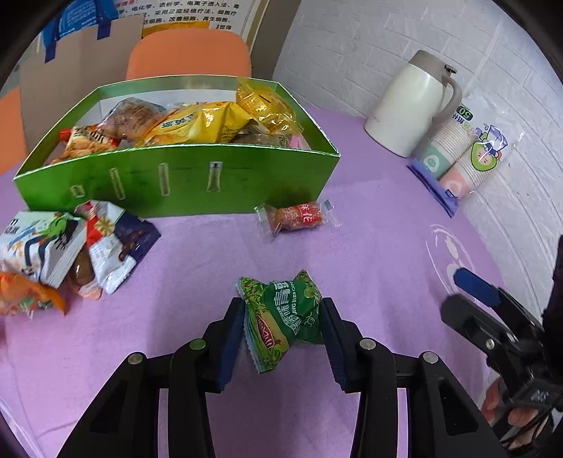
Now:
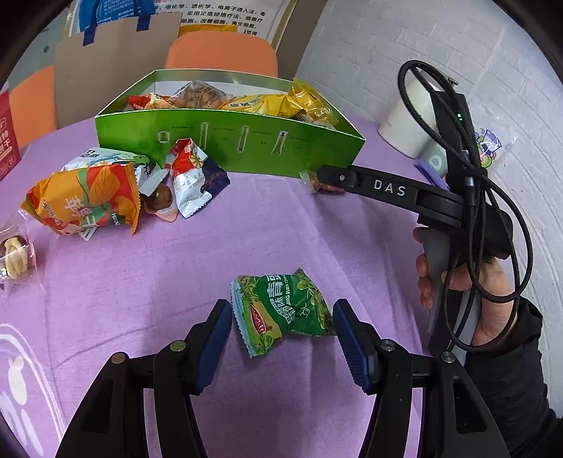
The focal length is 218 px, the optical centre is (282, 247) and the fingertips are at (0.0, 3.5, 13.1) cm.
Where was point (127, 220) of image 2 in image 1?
[54, 303]
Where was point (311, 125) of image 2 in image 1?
[255, 148]
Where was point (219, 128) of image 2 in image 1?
[133, 171]
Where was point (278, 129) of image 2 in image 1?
[208, 160]
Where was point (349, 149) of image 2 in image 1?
[320, 169]
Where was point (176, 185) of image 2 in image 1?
[92, 258]
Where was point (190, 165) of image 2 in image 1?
[99, 234]
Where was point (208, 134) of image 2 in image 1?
[121, 180]
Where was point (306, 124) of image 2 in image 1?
[248, 146]
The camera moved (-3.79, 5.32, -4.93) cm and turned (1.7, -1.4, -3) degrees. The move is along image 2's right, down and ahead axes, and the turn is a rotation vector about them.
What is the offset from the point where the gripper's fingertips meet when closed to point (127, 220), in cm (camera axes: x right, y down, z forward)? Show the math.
Same point in image 1: (54, 303)
Lens distortion: too large to triangulate
Depth by eye ≈ 13.2 cm
Right of the camera ≈ -11.7 cm
Down from the camera ≈ -2.1 cm
From the fingertips = (right, down, depth) − fingertips = (-11.7, -2.1, 13.2) − (0.0, 3.5, 13.1) = (-11.7, -5.6, 0.1) cm
If I closed now, would that point be between the fingertips? no
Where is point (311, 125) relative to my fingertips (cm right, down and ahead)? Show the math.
Same point in image 1: (255, 148)
Lens distortion: too large to triangulate
Depth by eye ≈ 18.0 cm
Right of the camera ≈ 2.7 cm
Down from the camera ≈ -11.4 cm
From the fingertips = (right, down, depth) − fingertips = (2.7, -11.4, 18.0) − (0.0, 3.5, 13.1) = (2.7, -14.9, 4.9) cm
If I closed now, would that point be between the fingertips? no
